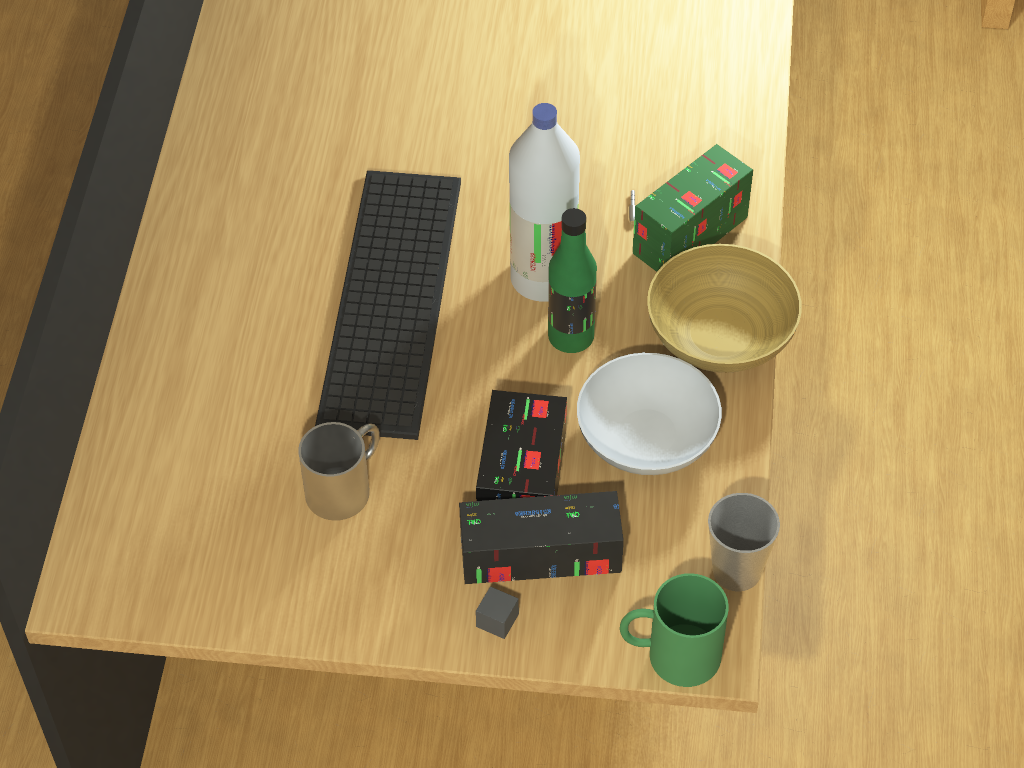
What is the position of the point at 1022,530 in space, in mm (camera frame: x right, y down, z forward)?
(812, 233, 3426)

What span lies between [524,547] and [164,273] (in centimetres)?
67.8

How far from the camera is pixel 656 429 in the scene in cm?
270.0

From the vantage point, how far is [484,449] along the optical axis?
2.604 metres

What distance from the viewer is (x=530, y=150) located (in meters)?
2.631

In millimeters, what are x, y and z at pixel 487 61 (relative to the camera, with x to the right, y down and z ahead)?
(-35, -463, 3094)

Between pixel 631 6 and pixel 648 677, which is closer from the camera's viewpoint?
pixel 648 677

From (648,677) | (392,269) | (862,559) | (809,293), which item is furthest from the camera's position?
(809,293)

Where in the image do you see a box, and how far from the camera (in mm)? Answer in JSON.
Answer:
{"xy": [541, 537], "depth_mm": 2525}

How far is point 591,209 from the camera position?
2.925 metres

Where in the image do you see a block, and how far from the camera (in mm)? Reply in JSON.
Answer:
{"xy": [497, 612], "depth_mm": 2505}

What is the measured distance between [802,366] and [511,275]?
3.064ft

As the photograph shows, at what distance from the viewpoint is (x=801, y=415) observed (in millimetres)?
3564

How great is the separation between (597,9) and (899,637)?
1061 mm

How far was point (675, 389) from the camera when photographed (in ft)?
8.926

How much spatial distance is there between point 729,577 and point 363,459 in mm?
456

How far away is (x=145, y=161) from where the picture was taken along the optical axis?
114.71 inches

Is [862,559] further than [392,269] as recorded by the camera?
Yes

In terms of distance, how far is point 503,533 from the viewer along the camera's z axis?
2.528 meters
